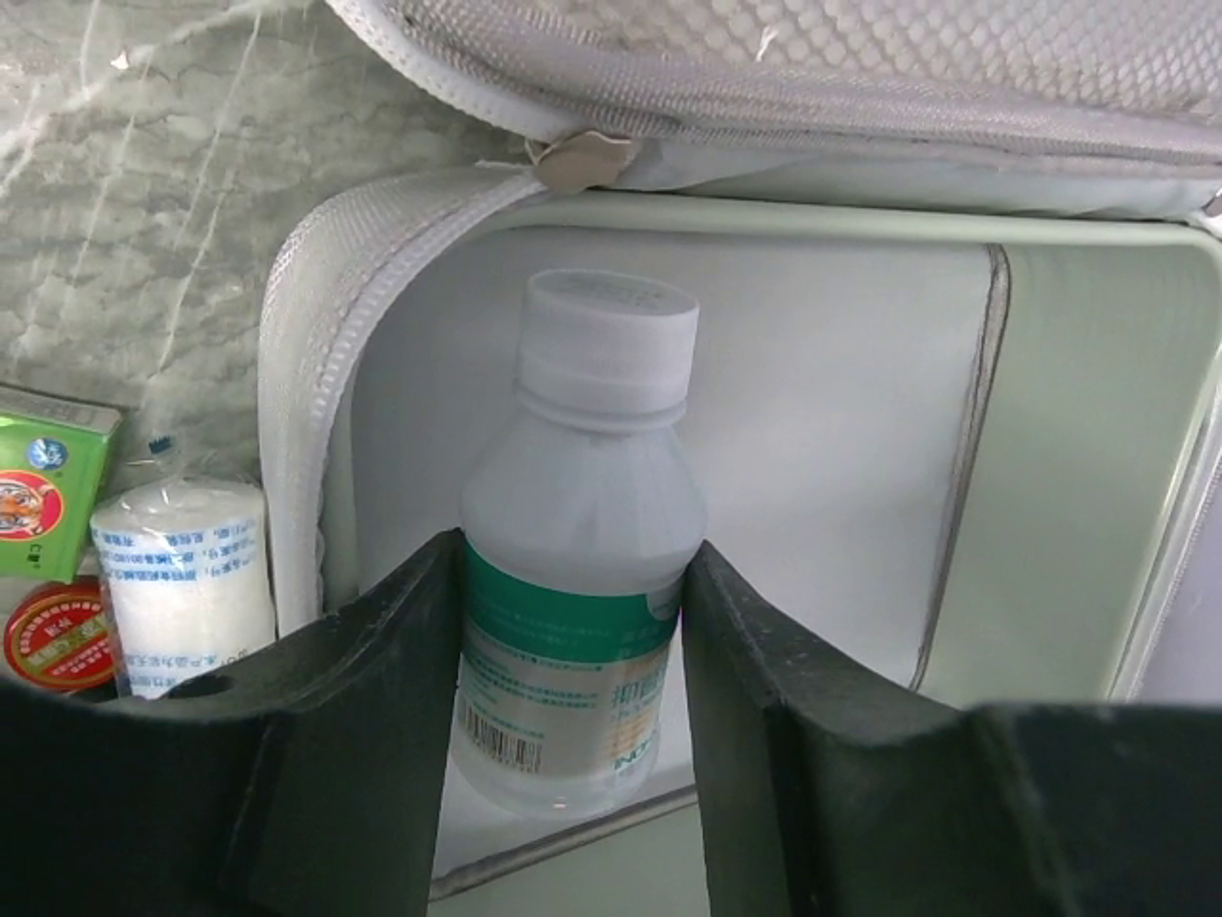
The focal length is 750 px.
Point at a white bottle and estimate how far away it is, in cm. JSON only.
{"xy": [583, 507], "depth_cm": 11.9}
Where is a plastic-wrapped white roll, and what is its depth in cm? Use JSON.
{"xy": [180, 543], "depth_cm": 15.2}
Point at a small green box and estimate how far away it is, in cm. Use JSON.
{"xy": [52, 438], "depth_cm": 14.4}
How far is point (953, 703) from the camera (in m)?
0.307
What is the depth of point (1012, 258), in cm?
25.8
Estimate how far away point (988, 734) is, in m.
0.037
